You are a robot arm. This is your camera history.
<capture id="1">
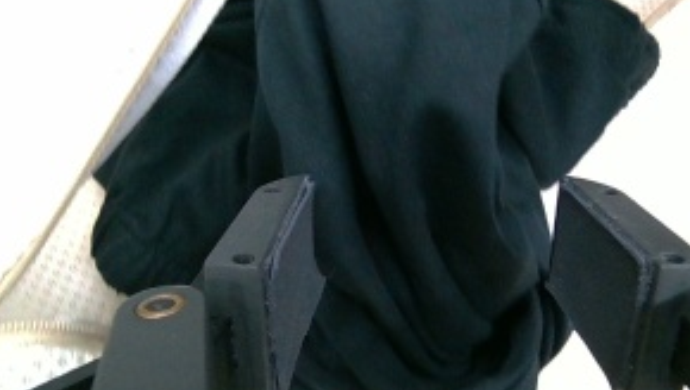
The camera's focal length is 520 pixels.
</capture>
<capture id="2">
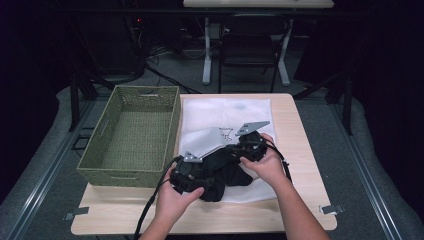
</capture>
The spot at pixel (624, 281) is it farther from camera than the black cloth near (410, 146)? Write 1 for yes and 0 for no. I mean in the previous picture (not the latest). 0
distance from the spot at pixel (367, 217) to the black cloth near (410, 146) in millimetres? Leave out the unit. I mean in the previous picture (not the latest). 19
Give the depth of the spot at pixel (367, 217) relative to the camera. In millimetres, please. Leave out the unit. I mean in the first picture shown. 110
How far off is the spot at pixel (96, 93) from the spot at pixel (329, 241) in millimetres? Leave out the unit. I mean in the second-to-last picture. 134
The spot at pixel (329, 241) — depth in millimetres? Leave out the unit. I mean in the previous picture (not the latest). 107
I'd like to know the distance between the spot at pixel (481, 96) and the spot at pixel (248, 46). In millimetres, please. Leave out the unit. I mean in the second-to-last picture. 100
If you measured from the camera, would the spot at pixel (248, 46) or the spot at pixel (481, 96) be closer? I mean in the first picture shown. spot at pixel (481, 96)
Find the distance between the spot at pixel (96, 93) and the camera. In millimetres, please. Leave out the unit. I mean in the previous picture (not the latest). 198
